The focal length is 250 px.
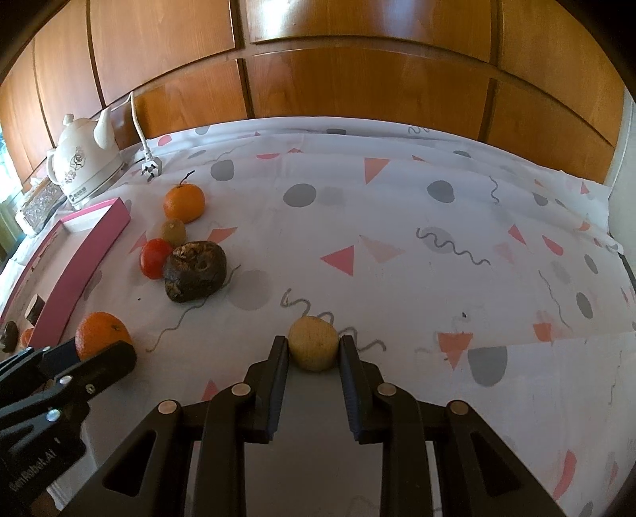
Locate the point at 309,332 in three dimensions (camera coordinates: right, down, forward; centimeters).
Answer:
(-0.1, 2.5, 11.0)

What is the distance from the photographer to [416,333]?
127 millimetres

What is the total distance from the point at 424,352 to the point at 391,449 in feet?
0.259

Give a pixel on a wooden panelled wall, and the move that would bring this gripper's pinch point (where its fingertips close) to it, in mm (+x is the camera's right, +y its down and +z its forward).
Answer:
(358, 80), offset (65, -319, 133)

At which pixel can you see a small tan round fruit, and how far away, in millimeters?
(313, 349), 106 millimeters

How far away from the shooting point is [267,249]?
6.87 inches

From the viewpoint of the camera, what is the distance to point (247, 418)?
0.065 m

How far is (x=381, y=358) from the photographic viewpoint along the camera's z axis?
0.119 meters

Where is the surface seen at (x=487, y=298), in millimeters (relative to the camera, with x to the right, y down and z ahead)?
(120, 15, 136)

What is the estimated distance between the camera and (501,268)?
151mm

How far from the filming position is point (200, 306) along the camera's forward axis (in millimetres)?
144

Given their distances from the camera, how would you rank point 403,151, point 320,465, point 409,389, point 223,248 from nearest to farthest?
point 320,465, point 409,389, point 223,248, point 403,151

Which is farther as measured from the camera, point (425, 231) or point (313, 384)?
point (425, 231)

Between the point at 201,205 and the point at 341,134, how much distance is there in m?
0.236

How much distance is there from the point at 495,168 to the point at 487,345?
27.6 cm

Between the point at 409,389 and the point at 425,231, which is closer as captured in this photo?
the point at 409,389

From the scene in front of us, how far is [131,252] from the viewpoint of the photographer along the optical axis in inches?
6.97

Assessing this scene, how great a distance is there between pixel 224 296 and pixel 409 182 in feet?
0.627

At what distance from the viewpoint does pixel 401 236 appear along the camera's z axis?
0.177 m
